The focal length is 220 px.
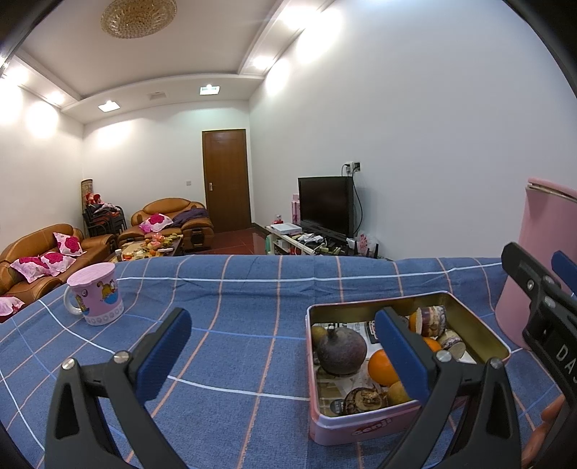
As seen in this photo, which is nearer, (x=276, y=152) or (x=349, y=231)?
(x=349, y=231)

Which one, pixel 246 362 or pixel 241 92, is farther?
pixel 241 92

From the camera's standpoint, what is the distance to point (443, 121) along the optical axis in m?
0.79

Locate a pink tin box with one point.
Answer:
(364, 429)

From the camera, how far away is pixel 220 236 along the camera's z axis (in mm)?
4104

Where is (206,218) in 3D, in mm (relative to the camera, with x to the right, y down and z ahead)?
(-1206, -443, 3369)

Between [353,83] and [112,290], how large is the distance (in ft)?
6.27

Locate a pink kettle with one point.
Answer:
[541,260]

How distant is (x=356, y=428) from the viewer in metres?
0.11

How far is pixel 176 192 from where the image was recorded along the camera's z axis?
151.80 inches

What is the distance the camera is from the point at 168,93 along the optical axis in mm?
2901

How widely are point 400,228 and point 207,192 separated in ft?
12.29

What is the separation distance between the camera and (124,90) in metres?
2.22

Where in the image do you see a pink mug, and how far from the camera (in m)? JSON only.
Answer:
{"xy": [96, 294], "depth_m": 0.252}

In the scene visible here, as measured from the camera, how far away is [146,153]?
343.8 centimetres

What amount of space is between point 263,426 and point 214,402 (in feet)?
0.17

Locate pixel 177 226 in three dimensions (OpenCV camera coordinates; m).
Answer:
(-1.640, -0.320, 3.218)

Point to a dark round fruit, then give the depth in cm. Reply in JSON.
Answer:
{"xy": [341, 348], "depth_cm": 18.5}

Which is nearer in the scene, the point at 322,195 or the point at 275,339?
the point at 275,339

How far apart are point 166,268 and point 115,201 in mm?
4365

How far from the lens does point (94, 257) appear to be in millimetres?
2034
